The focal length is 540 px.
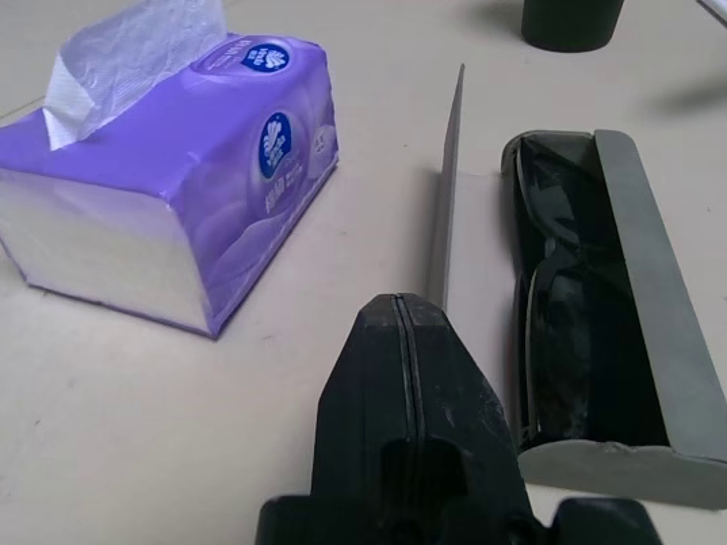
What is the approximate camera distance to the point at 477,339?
0.184m

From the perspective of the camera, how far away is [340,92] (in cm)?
33.2

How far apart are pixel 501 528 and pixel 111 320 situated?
0.184m

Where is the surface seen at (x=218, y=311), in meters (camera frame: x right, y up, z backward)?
(-0.051, -0.014, -0.187)

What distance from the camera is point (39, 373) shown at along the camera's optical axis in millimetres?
188

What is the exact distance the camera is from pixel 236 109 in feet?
0.622

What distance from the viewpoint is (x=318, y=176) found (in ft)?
0.805

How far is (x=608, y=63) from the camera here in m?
0.340

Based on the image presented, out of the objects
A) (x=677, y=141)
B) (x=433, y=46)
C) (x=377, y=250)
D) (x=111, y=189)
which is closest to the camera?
(x=111, y=189)

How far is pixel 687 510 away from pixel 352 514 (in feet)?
0.411

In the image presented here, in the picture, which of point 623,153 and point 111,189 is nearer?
point 111,189

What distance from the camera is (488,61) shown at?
35.3 centimetres

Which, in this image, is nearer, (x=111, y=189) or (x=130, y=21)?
(x=111, y=189)

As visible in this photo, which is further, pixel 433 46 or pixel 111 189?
pixel 433 46

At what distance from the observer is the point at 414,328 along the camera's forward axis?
101 mm

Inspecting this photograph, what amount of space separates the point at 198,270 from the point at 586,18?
303mm

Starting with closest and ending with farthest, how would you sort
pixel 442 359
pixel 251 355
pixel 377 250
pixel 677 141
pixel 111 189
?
pixel 442 359 < pixel 111 189 < pixel 251 355 < pixel 377 250 < pixel 677 141

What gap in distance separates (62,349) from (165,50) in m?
0.120

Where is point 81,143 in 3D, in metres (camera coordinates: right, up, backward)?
(-0.092, 0.042, -0.172)

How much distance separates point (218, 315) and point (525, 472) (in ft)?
0.368

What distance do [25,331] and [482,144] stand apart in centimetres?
22.6

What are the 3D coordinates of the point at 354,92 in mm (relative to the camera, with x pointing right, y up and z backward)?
(-6, 111, -331)

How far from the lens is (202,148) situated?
0.561 feet
